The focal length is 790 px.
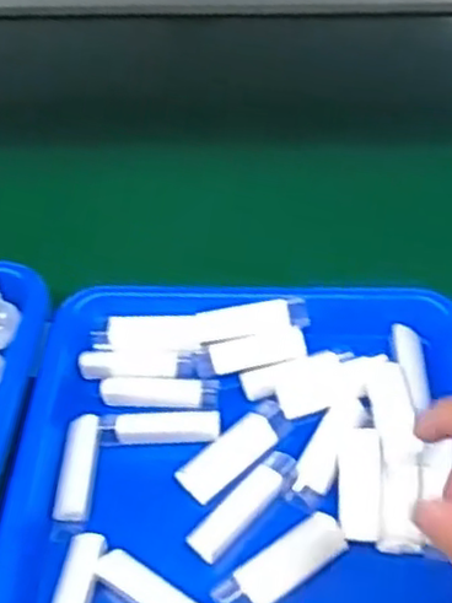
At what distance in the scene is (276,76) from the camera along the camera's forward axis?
1.950 metres

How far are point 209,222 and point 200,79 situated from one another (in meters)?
0.381

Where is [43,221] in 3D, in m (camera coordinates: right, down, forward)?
(-0.471, -0.207, 2.042)

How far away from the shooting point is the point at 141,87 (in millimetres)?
1901

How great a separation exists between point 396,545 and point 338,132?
167.9 cm

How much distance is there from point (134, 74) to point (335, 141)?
20.87 inches

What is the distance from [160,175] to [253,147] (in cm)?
25.6

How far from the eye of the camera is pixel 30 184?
2.003 m

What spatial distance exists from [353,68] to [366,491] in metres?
1.685

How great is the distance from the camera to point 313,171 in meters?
1.992

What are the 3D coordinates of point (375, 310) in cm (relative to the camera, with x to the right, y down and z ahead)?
(9.0, 0.5, 48.0)

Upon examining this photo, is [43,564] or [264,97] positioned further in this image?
[264,97]

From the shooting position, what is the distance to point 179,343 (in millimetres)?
486

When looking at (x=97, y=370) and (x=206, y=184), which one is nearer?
(x=97, y=370)

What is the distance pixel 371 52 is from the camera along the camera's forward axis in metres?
1.942

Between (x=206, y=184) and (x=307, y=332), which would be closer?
(x=307, y=332)

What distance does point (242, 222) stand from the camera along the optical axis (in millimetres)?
2100

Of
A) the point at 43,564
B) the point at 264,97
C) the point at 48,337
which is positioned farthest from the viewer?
the point at 264,97

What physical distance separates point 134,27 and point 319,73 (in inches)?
18.61

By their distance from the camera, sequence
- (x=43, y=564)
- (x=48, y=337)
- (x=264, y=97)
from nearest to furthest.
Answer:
(x=43, y=564) → (x=48, y=337) → (x=264, y=97)

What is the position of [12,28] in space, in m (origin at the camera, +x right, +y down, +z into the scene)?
(-0.499, -0.638, 1.816)

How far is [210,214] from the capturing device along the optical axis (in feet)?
6.847

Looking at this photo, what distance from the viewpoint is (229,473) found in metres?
0.436
